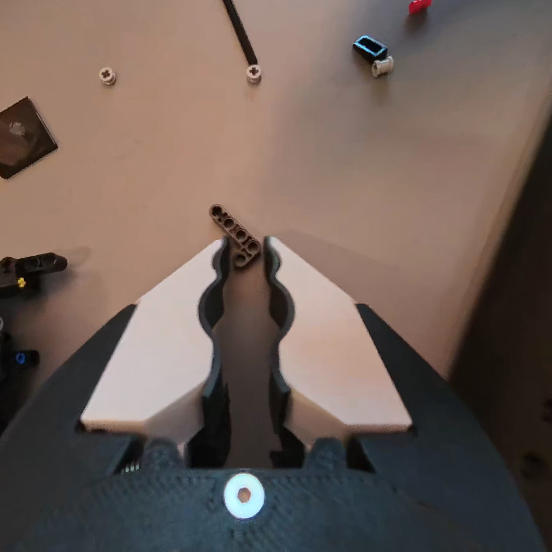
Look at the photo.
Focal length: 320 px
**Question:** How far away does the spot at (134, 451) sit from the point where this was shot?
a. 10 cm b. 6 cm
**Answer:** b. 6 cm

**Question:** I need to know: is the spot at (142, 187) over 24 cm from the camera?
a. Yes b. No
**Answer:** b. No

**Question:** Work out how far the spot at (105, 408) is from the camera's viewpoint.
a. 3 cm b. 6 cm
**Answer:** b. 6 cm

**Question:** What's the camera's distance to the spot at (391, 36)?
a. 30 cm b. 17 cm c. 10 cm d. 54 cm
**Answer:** b. 17 cm

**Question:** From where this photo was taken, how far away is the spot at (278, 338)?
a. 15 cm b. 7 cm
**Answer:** a. 15 cm

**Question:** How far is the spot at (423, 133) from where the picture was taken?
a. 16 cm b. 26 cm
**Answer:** a. 16 cm

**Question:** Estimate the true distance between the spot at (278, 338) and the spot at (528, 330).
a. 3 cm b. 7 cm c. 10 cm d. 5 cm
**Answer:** c. 10 cm

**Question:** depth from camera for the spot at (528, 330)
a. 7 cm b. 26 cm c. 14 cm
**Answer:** c. 14 cm

